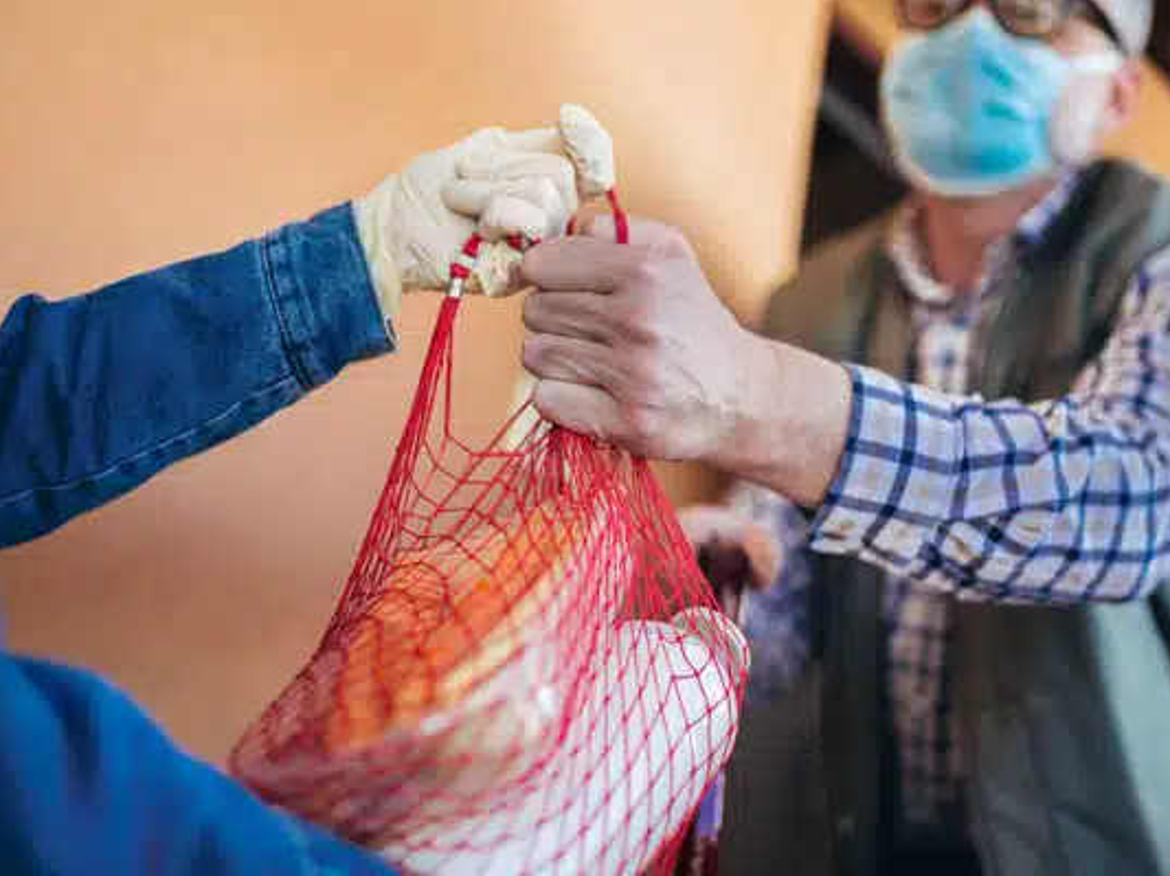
Of the two, the plaid shirt sleeve seen at (1074, 451) and the denim sleeve seen at (117, 367), the farther is the plaid shirt sleeve.
As far as I can tell, the white latex glove is 75 centimetres from the camera.
The distance from the camera to the denim cuff is 75 centimetres.
The direct distance between the spot at pixel (7, 174) and the plaid shirt sleeve seen at (1074, 451) works out to 67 centimetres.
The actual distance between the denim sleeve seen at (117, 367) and the white latex glove seen at (481, 203) is close to 20 centimetres.
Along the optical axis, the spot at pixel (341, 418) is offset behind the spot at pixel (7, 174) by 14 centimetres.
The camera sees the blue surgical face mask seen at (986, 106) at a depth of 118 centimetres.
